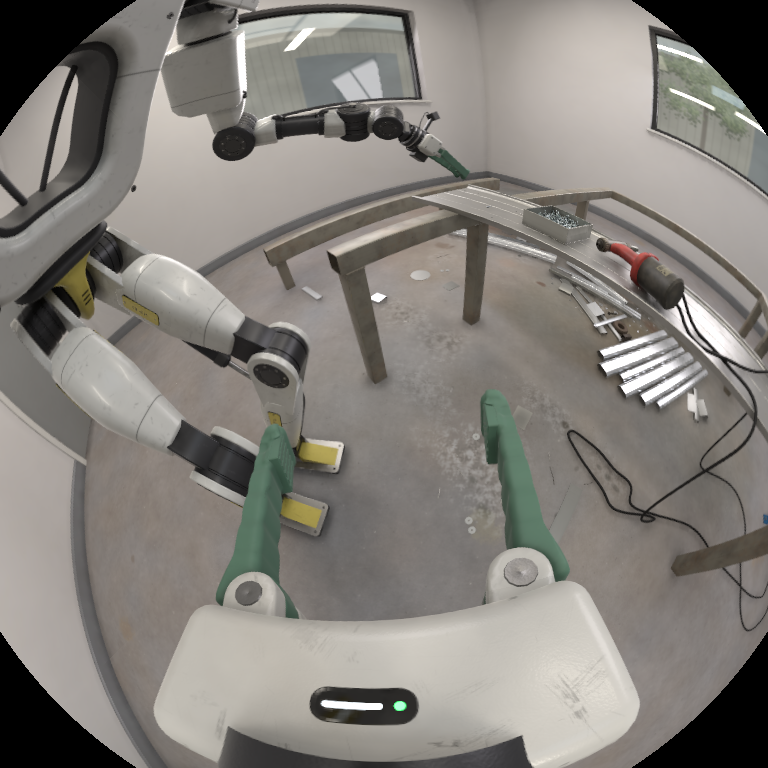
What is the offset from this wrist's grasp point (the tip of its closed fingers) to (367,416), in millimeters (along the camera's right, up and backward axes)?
(-57, -83, -769)

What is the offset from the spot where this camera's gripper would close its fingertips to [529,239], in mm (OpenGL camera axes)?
(359, 386, -375)

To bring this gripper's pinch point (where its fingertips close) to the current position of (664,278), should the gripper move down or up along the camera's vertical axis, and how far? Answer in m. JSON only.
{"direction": "up", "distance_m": 0.243}

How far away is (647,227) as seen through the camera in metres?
1.568

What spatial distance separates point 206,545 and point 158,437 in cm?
73.5

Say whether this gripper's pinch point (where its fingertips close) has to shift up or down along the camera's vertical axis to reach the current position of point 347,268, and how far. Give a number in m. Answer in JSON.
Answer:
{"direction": "up", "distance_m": 0.316}

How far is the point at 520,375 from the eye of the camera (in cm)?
95.2

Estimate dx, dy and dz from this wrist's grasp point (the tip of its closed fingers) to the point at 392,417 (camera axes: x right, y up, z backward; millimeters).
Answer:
(29, -84, -753)

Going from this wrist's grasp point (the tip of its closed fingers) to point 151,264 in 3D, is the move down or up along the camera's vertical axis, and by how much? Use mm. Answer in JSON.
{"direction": "up", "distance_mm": 225}

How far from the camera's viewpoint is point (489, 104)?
6.695 feet

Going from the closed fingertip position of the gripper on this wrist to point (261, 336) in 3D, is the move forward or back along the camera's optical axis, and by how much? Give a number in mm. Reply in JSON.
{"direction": "forward", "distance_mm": 244}

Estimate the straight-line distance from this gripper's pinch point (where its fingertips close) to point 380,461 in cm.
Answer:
69.7

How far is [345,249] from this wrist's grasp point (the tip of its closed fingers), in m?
0.578

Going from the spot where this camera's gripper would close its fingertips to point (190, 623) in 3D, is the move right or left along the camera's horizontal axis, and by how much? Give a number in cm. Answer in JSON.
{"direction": "left", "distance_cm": 4.7}

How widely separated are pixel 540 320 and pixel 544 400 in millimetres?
452

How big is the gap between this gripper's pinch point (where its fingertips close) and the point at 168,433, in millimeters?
302

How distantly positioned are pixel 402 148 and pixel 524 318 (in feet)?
8.295

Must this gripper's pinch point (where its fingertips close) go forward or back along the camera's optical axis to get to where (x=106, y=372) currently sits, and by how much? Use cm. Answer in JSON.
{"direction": "forward", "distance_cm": 5.2}

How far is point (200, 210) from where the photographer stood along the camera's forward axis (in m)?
1.654

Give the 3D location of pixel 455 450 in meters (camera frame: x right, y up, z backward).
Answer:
(0.223, -0.208, -0.823)
